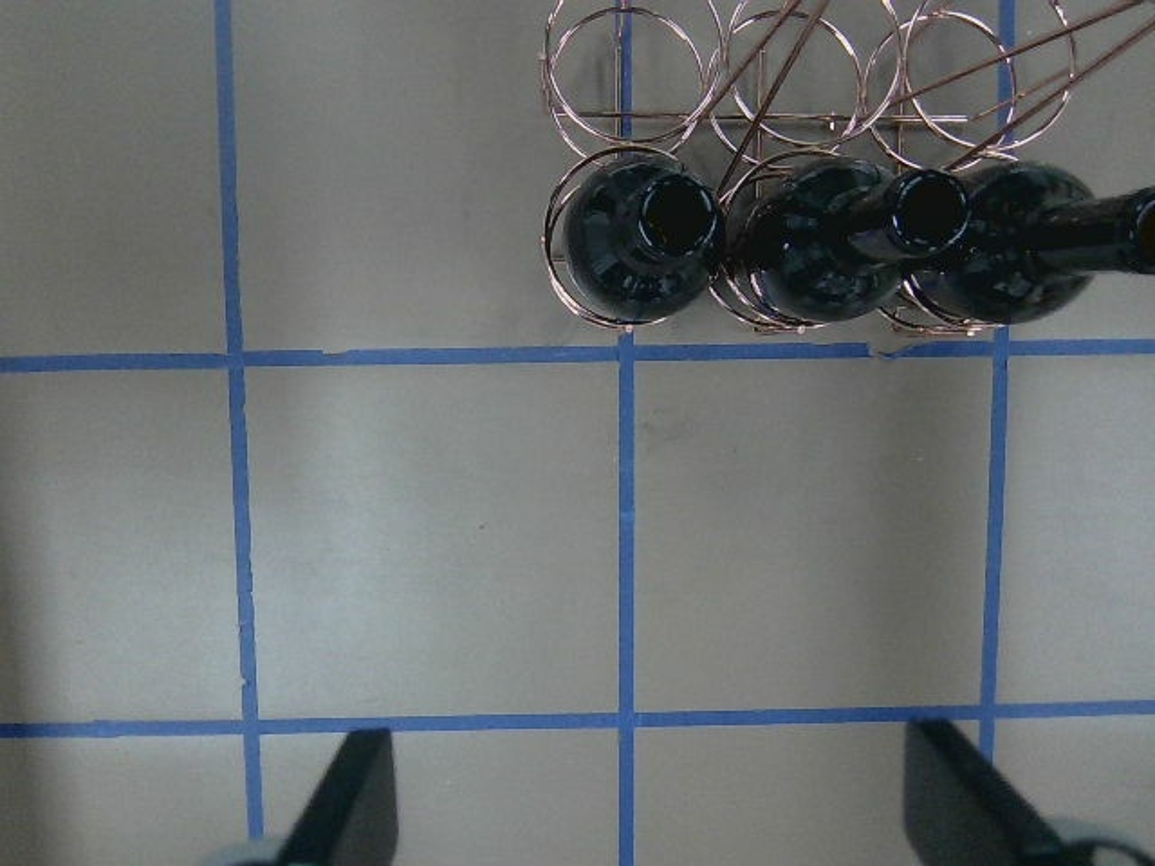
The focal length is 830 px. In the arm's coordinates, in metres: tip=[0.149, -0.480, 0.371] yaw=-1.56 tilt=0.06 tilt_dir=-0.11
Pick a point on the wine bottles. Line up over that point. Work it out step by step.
Wine bottles: at (612, 249)
Going straight down, the gripper lands at: (599, 503)
Error right in the image ≈ 0.002 m
Error up in the image ≈ 0.126 m
Image right, in the arm's axes = (cos(yaw), sin(yaw)) = (cos(-1.56), sin(-1.56)) = (0.011, -1.000)
Image up, in the arm's axes = (-sin(yaw), cos(yaw)) = (1.000, 0.011)
Move = error right * image right + error up * image up = 0.002 * (0.011, -1.000) + 0.126 * (1.000, 0.011) = (0.126, -0.001) m
Goal = tip + move = (0.149, -0.480) + (0.126, -0.001) = (0.275, -0.481) m
Distance to move = sqrt(0.126^2 + (-0.001)^2) = 0.126 m
Lined up already (within 0.02 m)? 0.126 >= 0.02, so no
